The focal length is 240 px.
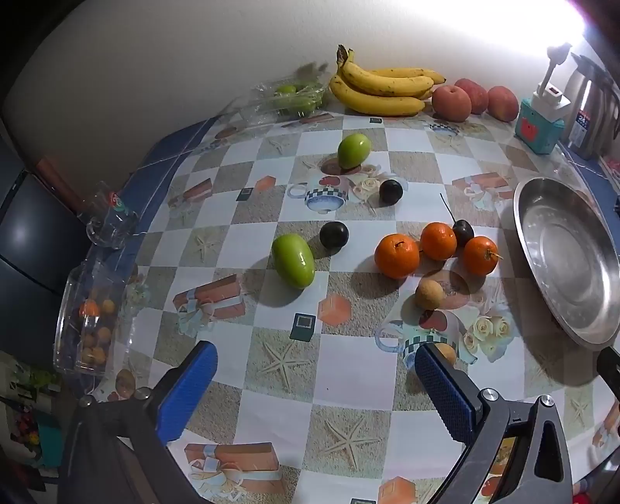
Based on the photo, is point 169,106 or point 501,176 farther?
point 169,106

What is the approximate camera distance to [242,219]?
0.289 meters

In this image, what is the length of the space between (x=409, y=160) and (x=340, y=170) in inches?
3.73

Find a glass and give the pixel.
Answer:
[111, 225]

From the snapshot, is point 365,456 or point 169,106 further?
point 169,106

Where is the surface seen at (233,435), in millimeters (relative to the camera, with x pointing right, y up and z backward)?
(-75, -152, -175)

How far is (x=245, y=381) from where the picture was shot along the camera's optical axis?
19.9 cm

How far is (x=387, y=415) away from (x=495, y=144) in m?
0.422

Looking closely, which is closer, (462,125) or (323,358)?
(323,358)

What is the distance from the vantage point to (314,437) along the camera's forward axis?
16.5 cm

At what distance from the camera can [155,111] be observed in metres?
0.464

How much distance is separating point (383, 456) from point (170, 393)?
0.172 meters

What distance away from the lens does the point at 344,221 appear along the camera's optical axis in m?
0.256

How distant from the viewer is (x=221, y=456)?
0.164 meters

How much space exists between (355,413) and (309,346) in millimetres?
72

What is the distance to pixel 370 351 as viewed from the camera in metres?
0.190

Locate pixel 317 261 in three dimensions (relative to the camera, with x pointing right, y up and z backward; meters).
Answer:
(0.004, 0.012, -0.240)

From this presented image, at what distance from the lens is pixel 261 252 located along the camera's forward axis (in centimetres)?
26.0
